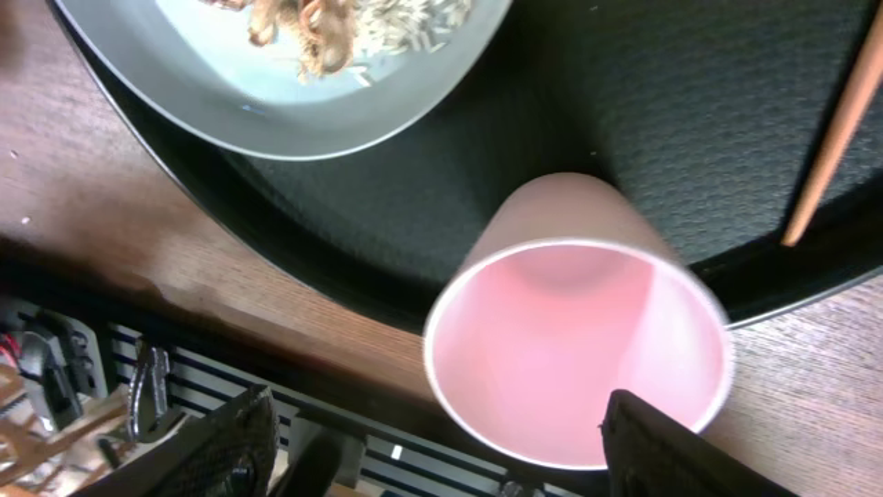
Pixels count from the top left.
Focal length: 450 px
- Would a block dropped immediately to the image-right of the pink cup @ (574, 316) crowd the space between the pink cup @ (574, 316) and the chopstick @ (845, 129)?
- Yes
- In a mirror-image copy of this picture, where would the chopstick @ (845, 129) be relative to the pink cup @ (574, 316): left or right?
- Left
